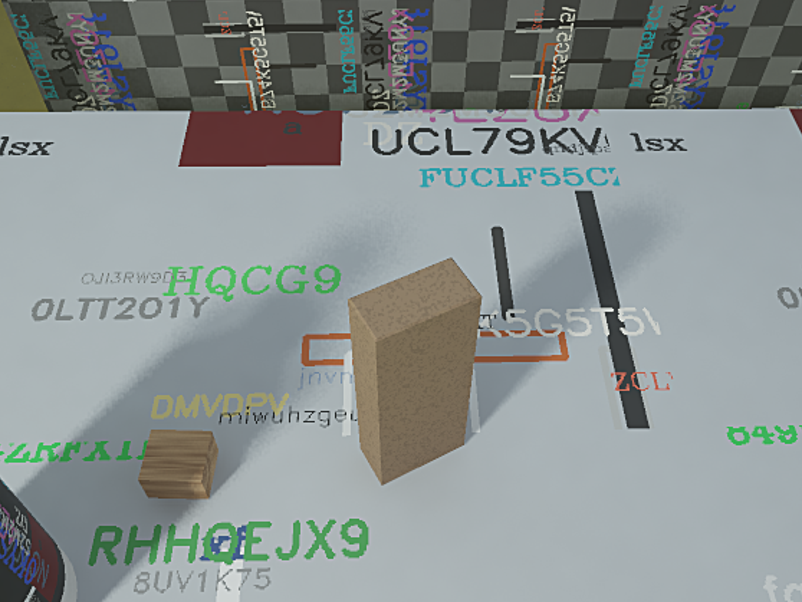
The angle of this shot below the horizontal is 50 deg.
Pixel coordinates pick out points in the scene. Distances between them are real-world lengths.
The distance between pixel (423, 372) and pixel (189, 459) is 0.116 m.
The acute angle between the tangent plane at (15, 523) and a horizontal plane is 90 deg.
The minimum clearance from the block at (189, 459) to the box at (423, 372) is 0.065 m.
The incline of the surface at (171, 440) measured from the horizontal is 0 deg.
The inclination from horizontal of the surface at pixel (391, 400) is 90 deg.
